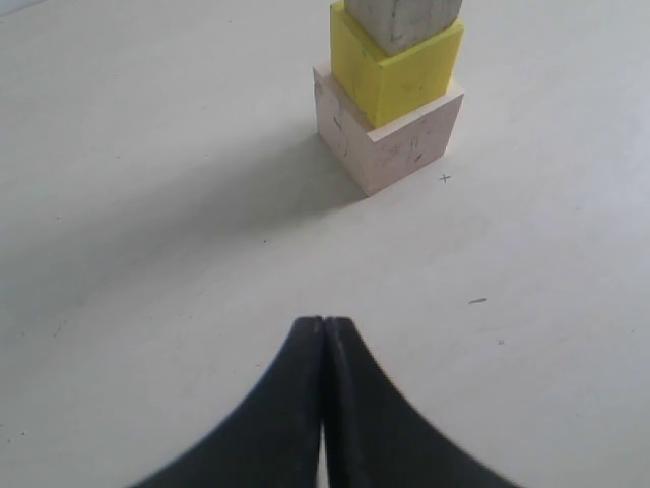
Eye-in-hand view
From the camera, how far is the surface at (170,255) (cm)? Roughly 39 cm.
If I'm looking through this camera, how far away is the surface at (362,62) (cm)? Roughly 31 cm.
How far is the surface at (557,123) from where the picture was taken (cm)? Roughly 44 cm.
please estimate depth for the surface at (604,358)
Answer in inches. Roughly 14 in.
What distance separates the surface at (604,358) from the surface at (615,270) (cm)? Roughly 7 cm.
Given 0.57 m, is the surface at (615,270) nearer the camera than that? Yep.
